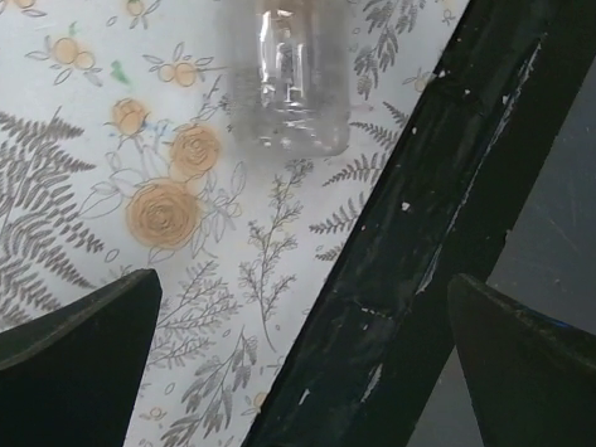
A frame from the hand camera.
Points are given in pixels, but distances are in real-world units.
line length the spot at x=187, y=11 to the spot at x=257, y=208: 118 mm
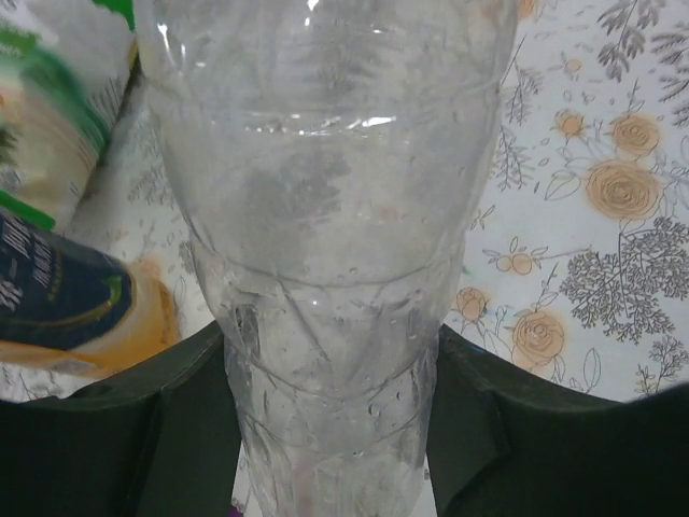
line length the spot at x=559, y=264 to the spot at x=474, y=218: 55 mm
